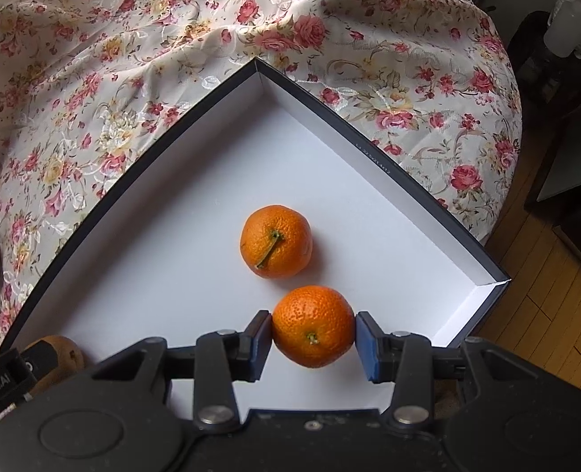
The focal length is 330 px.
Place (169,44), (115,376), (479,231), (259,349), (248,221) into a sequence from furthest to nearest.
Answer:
(169,44) → (479,231) → (248,221) → (259,349) → (115,376)

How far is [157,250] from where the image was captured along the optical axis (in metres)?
0.218

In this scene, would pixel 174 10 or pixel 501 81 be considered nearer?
pixel 501 81

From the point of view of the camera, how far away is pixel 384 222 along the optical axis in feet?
0.677

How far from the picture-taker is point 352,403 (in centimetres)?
18.5

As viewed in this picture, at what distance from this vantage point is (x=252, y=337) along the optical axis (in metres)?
0.103

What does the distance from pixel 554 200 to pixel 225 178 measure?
62.8 centimetres

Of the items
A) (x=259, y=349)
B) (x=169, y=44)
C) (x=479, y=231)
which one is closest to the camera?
(x=259, y=349)

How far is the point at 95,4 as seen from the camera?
0.959 feet

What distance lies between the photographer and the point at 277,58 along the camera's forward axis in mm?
235

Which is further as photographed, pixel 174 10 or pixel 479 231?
pixel 174 10

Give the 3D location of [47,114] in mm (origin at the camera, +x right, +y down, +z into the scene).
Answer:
(-276, -134, 281)

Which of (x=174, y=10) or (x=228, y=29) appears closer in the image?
(x=228, y=29)

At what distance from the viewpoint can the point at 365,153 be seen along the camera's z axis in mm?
188

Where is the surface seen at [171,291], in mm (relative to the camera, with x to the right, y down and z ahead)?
(-80, 37, 211)

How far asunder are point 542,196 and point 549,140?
8.60 inches

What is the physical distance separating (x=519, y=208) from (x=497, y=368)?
0.679m

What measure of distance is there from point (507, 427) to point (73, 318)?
271mm

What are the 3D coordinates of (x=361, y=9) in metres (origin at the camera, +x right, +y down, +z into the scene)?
(0.049, -0.168, 0.201)

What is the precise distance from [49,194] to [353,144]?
267 mm

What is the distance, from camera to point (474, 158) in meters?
0.215

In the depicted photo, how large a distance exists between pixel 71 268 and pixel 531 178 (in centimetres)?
81.7

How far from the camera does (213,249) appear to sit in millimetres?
214
